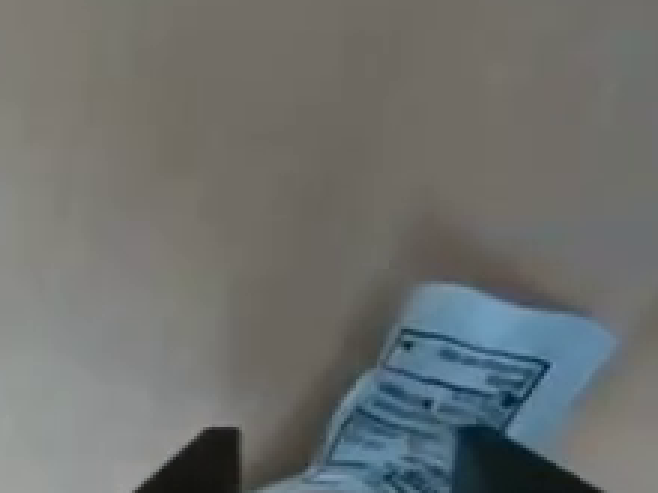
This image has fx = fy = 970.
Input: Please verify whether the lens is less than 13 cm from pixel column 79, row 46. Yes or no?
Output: Yes.
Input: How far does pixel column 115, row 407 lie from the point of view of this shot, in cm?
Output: 11.0 cm.
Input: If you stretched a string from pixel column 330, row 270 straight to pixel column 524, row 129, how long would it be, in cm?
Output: 2.4 cm.
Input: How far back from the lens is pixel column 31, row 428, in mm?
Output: 111 mm.
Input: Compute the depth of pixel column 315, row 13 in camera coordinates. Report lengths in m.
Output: 0.088 m.
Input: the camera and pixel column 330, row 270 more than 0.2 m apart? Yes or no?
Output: No.
